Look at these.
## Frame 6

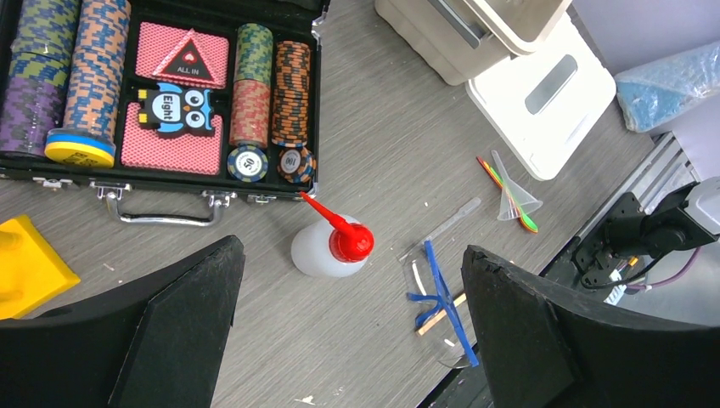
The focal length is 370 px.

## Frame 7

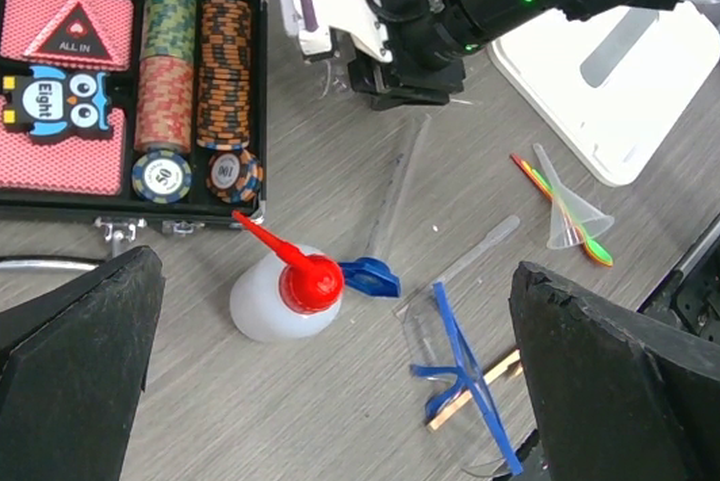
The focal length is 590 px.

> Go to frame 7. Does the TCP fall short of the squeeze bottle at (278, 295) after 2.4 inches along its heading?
Yes
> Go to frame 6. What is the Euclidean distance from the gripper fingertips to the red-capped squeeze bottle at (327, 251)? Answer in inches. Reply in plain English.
Roughly 7.0 inches.
